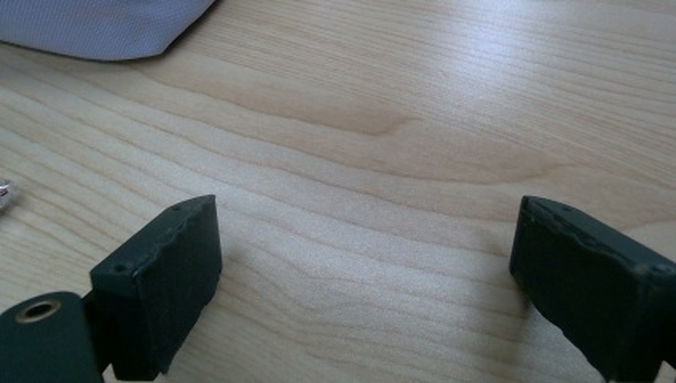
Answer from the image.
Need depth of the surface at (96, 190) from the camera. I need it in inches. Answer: 4.4
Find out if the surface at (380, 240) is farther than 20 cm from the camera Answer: No.
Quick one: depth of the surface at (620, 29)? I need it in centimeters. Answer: 15.0
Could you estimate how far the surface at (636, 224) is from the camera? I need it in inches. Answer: 4.2
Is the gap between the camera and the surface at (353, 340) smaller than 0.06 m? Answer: No.
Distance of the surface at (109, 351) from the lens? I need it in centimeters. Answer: 5.9
